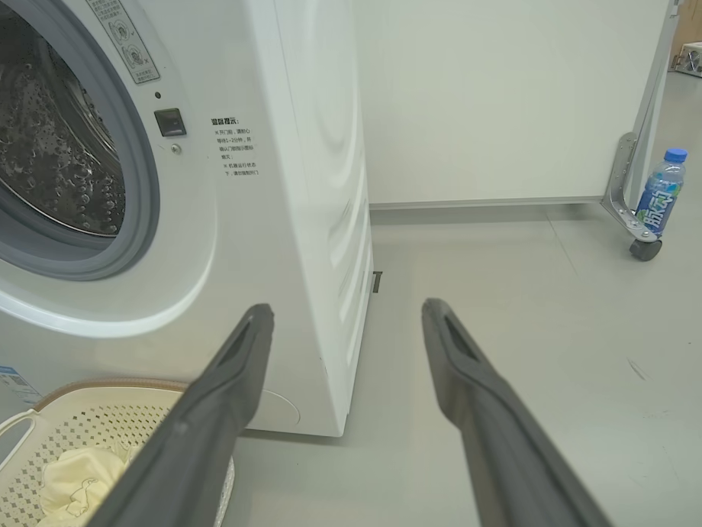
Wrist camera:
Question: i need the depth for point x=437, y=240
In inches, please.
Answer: 38.1 in

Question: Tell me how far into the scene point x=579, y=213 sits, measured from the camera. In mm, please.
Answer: 998 mm

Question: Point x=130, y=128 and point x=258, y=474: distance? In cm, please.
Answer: 46.3 cm

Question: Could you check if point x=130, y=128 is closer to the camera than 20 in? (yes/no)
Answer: Yes

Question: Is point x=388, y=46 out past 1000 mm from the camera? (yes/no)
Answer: No

